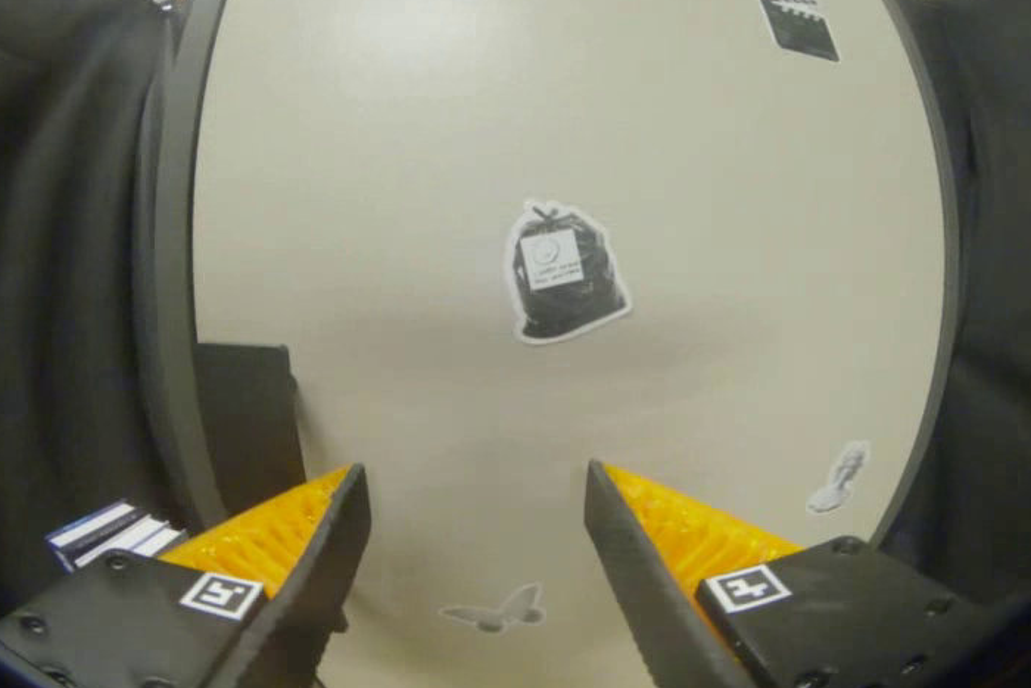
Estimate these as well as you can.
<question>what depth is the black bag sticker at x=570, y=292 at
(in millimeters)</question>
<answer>Around 130 millimeters.</answer>
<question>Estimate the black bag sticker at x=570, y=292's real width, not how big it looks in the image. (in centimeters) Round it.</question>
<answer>Around 3 centimeters.</answer>
